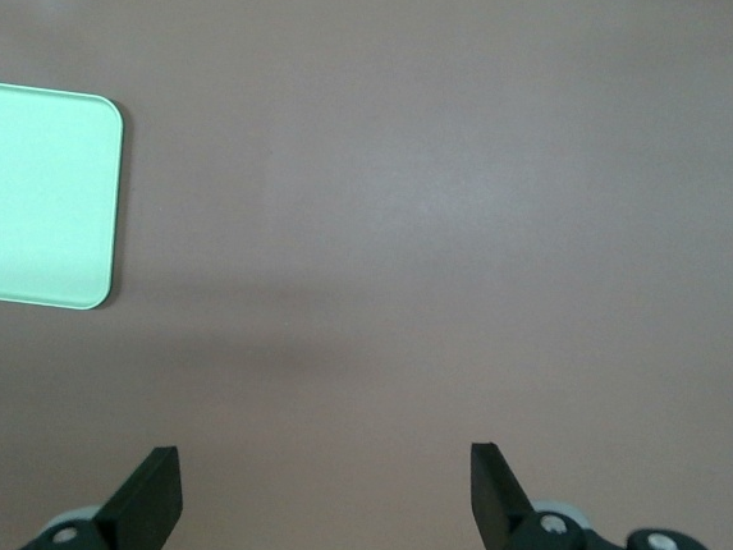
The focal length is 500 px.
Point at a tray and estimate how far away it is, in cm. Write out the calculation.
Position in the image: (32, 154)
Edge pixels: (19, 300), (35, 88)
Size in the image = sqrt((35 - 19)**2 + (300 - 88)**2) = 213 px
Real size ~ 26.7 cm
Distance from the camera = focal length * real size / size in the image = 500 * 26.7 / 213 = 62.7 cm
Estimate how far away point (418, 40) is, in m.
0.602
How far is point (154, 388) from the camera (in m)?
0.644
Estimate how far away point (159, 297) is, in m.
0.633
